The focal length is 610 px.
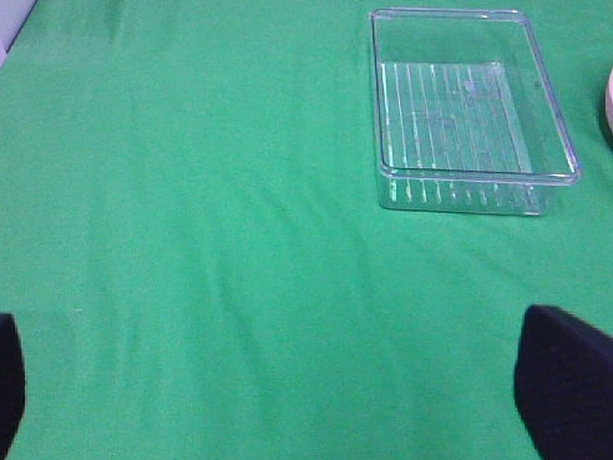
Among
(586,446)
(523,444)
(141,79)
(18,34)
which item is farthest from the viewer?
(18,34)

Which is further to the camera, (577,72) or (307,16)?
(307,16)

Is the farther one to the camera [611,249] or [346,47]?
[346,47]

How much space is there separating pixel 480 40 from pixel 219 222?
11.39 inches

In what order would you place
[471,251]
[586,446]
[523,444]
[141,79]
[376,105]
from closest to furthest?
[586,446], [523,444], [471,251], [376,105], [141,79]

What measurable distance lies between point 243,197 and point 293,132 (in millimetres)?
80

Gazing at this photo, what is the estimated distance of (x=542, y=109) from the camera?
473 mm

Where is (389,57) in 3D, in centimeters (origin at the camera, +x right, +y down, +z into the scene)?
(7.6, -15.8, 56.3)

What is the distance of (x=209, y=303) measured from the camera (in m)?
0.41

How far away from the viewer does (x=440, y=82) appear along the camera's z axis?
1.798 ft

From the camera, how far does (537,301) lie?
16.55 inches

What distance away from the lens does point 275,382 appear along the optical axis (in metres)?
0.38

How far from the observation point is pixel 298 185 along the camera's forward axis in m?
0.47

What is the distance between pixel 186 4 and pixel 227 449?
1.443 feet

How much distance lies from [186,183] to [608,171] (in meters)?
0.33

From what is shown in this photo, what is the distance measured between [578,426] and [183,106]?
0.46 meters

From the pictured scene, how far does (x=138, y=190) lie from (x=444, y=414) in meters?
0.26

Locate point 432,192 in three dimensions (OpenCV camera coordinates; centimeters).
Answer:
(9.2, -2.8, 45.5)

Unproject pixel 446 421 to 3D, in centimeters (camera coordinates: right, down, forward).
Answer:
(8.0, 11.0, 36.9)

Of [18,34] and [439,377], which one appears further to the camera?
[18,34]

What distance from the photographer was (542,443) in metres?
0.12

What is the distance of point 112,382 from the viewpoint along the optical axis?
1.217 ft

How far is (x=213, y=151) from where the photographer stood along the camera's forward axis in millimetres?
487
